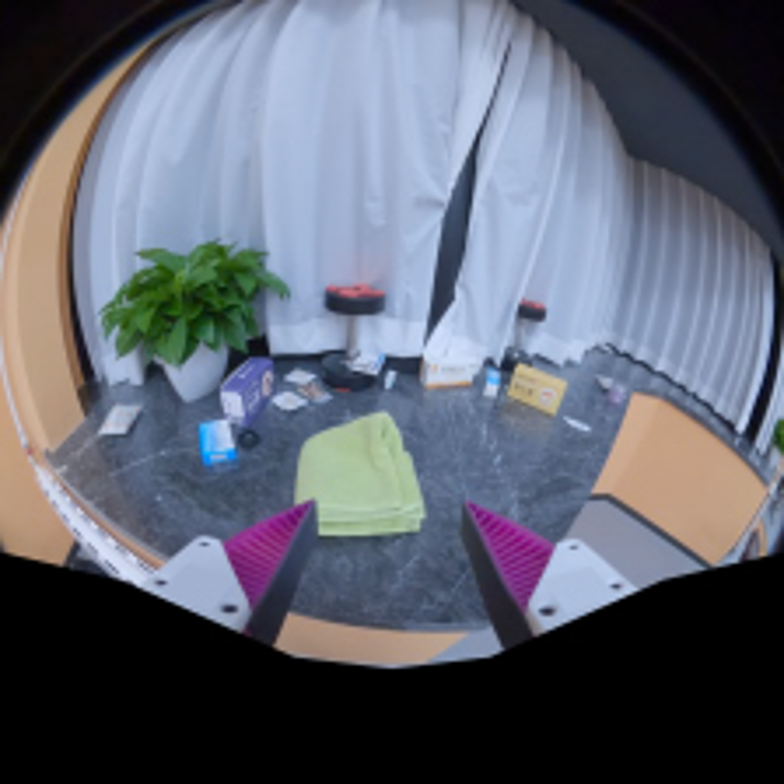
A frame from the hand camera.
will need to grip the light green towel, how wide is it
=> 0.192 m
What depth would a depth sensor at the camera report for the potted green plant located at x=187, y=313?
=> 0.498 m
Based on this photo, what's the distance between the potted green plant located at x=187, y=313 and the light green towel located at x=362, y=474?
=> 0.464 m
